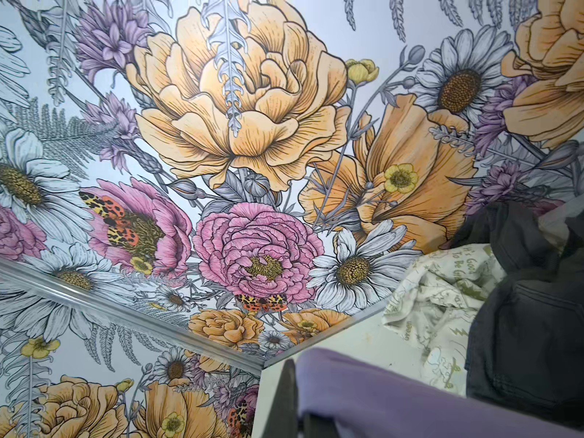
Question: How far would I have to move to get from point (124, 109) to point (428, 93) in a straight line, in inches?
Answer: Roughly 19.1in in a straight line.

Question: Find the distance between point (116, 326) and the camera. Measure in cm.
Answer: Point (116, 326) sits about 79.1cm away.

